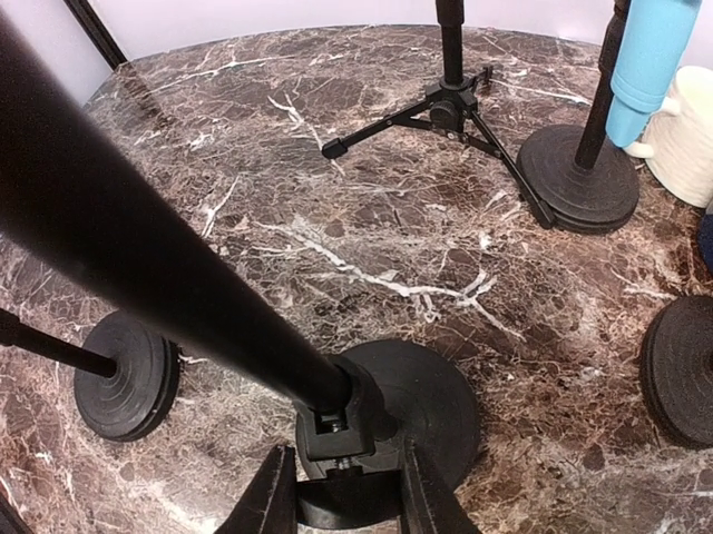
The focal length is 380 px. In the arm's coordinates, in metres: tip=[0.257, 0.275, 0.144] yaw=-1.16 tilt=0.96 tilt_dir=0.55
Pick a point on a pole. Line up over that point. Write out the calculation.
Pole: at (78, 206)
Going straight down, the gripper lands at: (347, 461)
Gap right in the picture ≈ -0.014 m
Gap up in the picture ≈ 0.023 m
Picture right, in the arm's axes = (cos(yaw), sin(yaw)) = (cos(-1.16), sin(-1.16)) = (0.399, -0.917)
Picture up, in the arm's axes = (-sin(yaw), cos(yaw)) = (0.917, 0.399)
Move = gap right * picture right + gap up * picture up = -0.014 * (0.399, -0.917) + 0.023 * (0.917, 0.399) = (0.016, 0.022) m
Target = tip + move = (0.257, 0.275) + (0.016, 0.022) = (0.273, 0.297) m
Distance to move = sqrt(0.016^2 + 0.022^2) = 0.027 m
Lined up to begin with (within 0.02 m)? 0.027 >= 0.02, so no
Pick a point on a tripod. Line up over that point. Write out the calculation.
Tripod: at (449, 102)
Going straight down, the gripper lands at: (347, 461)
Gap right in the picture ≈ 0.063 m
Gap up in the picture ≈ 0.234 m
Picture right, in the arm's axes = (cos(yaw), sin(yaw)) = (cos(-1.16), sin(-1.16)) = (0.399, -0.917)
Picture up, in the arm's axes = (-sin(yaw), cos(yaw)) = (0.917, 0.399)
Move = gap right * picture right + gap up * picture up = 0.063 * (0.399, -0.917) + 0.234 * (0.917, 0.399) = (0.240, 0.036) m
Target = tip + move = (0.257, 0.275) + (0.240, 0.036) = (0.497, 0.311) m
Distance to move = sqrt(0.240^2 + 0.036^2) = 0.243 m
Lined up to begin with (within 0.02 m)? 0.243 >= 0.02, so no
